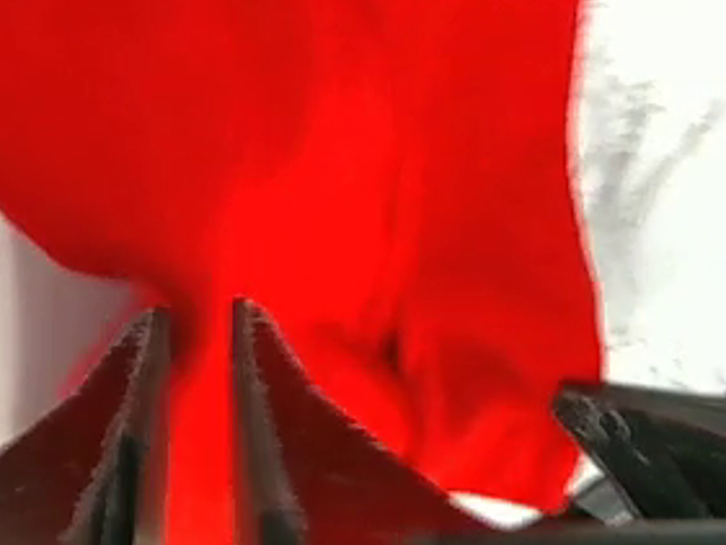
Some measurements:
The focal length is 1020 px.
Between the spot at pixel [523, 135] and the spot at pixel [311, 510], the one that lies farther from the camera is the spot at pixel [523, 135].
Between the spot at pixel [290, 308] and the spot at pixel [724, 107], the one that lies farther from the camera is the spot at pixel [724, 107].
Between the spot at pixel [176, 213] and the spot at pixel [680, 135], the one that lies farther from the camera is the spot at pixel [680, 135].
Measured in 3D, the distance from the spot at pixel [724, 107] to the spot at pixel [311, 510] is 35.9 cm.
